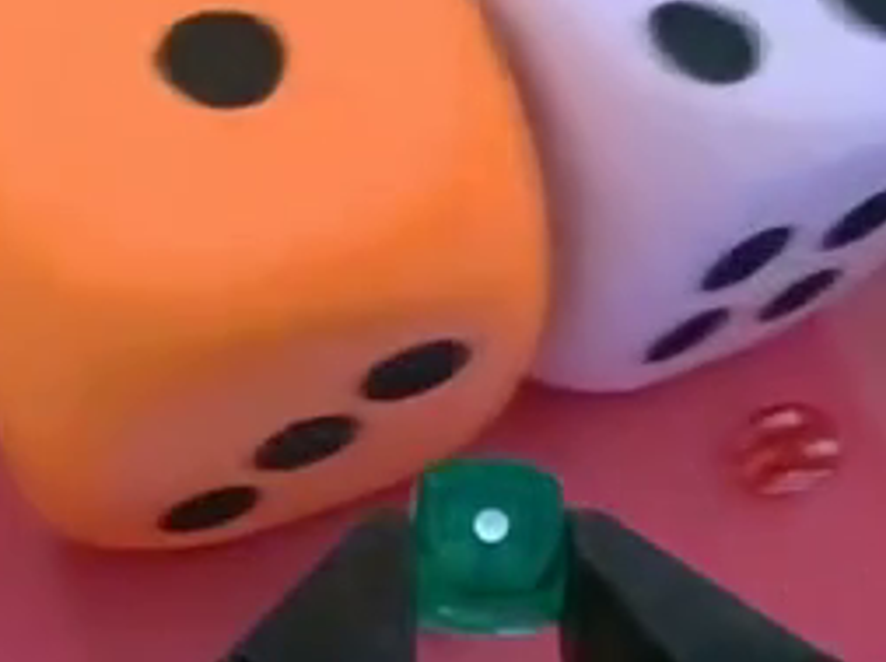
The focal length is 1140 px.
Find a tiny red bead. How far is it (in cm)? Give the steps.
Position in the image: (786, 450)
Edge pixels: (730, 450), (842, 450)
Size in the image = 842 − 730 = 112 px
Physical size ≈ 2.2 cm
Distance = focal length × physical size ÷ size in the image = 1140 × 2.2 ÷ 112 = 22.4 cm
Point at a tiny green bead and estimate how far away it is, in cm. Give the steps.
Position in the image: (488, 558)
Edge pixels: (488, 460), (488, 635)
Size in the image = 635 − 460 = 175 px
Physical size ≈ 1.6 cm
Distance = focal length × physical size ÷ size in the image = 1140 × 1.6 ÷ 175 = 10.4 cm
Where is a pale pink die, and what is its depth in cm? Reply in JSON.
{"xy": [730, 78], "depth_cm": 16.1}
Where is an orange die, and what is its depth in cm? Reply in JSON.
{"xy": [222, 201], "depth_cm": 13.9}
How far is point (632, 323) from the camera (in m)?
0.19
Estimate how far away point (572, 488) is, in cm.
21.7
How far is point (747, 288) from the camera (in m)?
0.20
